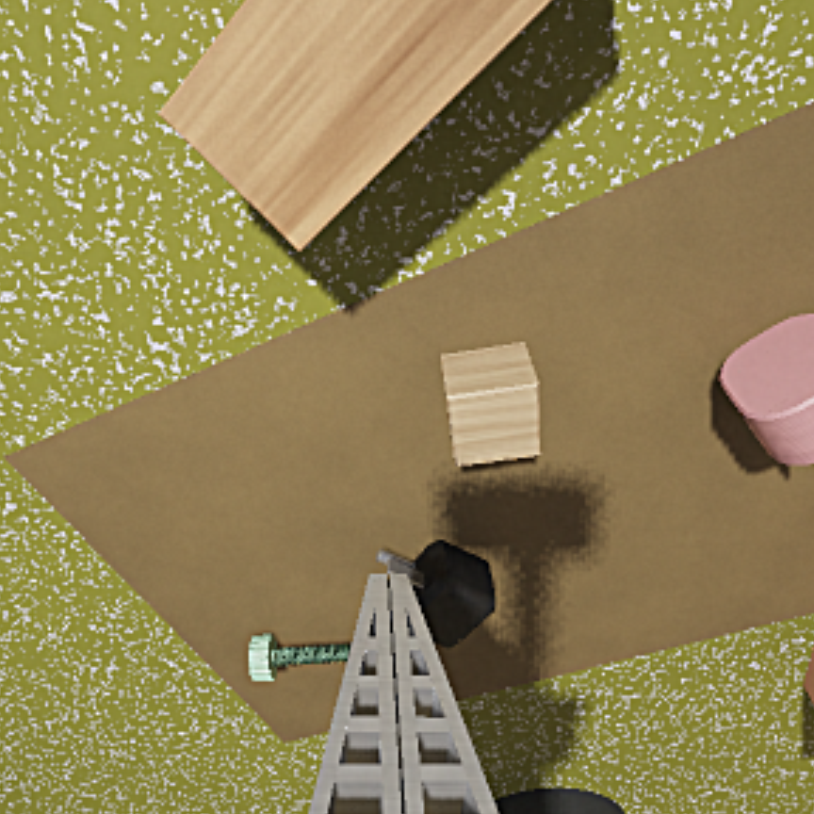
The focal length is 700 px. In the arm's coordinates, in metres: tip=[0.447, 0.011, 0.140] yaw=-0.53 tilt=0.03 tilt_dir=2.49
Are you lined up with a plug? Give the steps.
Plug: pixel (447, 589)
Spot straight below the gripper: (383, 403)
Gap right in the picture ≈ 0.025 m
Gap up in the picture ≈ -0.060 m
Picture right, in the arm's axes = (cos(yaw), sin(yaw)) = (cos(-0.53), sin(-0.53)) = (0.863, -0.506)
Picture up, in the arm's axes = (-sin(yaw), cos(yaw)) = (0.506, 0.863)
Move = gap right × picture right + gap up × picture up = 0.025 × (0.863, -0.506) + (-0.060) × (0.506, 0.863) = (-0.009, -0.064) m
New position = tip + move = (0.447, 0.011) + (-0.009, -0.064) = (0.438, -0.053) m
Length of the move = √((-0.009)² + (-0.064)²) = 0.065 m
Lined up (within 0.02 m)? 0.065 ≥ 0.02, so no
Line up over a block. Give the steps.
Block: pixel (493, 405)
Spot straight below the gripper: (383, 403)
Gap right in the picture ≈ 0.030 m
Gap up in the picture ≈ 0.016 m
Picture right, in the arm's axes = (cos(yaw), sin(yaw)) = (cos(-0.53), sin(-0.53)) = (0.863, -0.506)
Picture up, in the arm's axes = (-sin(yaw), cos(yaw)) = (0.506, 0.863)
Move = gap right × picture right + gap up × picture up = 0.030 × (0.863, -0.506) + 0.016 × (0.506, 0.863) = (0.034, -0.001) m
New position = tip + move = (0.447, 0.011) + (0.034, -0.001) = (0.481, 0.010) m
Length of the move = √(0.034² + (-0.001)²) = 0.034 m
Lined up already (within 0.02 m)? 0.034 ≥ 0.02, so no
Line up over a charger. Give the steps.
Charger: pixel (806, 391)
Spot straight below the gripper: (383, 403)
Gap right in the picture ≈ 0.109 m
Gap up in the picture ≈ 0.027 m
Picture right, in the arm's axes = (cos(yaw), sin(yaw)) = (cos(-0.53), sin(-0.53)) = (0.863, -0.506)
Picture up, in the arm's axes = (-sin(yaw), cos(yaw)) = (0.506, 0.863)
Move = gap right × picture right + gap up × picture up = 0.109 × (0.863, -0.506) + 0.027 × (0.506, 0.863) = (0.108, -0.032) m
New position = tip + move = (0.447, 0.011) + (0.108, -0.032) = (0.555, -0.021) m
Length of the move = √(0.108² + (-0.032)²) = 0.113 m
Lined up already (within 0.02 m)? 0.113 ≥ 0.02, so no
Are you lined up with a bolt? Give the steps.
Bolt: pixel (269, 657)
Spot straight below the gripper: (383, 403)
Gap right in the picture ≈ -0.044 m
Gap up in the picture ≈ -0.117 m
Picture right, in the arm's axes = (cos(yaw), sin(yaw)) = (cos(-0.53), sin(-0.53)) = (0.863, -0.506)
Picture up, in the arm's axes = (-sin(yaw), cos(yaw)) = (0.506, 0.863)
Move = gap right × picture right + gap up × picture up = -0.044 × (0.863, -0.506) + (-0.117) × (0.506, 0.863) = (-0.097, -0.079) m
New position = tip + move = (0.447, 0.011) + (-0.097, -0.079) = (0.350, -0.068) m
Length of the move = √((-0.097)² + (-0.079)²) = 0.125 m
Lined up (within 0.02 m)? 0.125 ≥ 0.02, so no
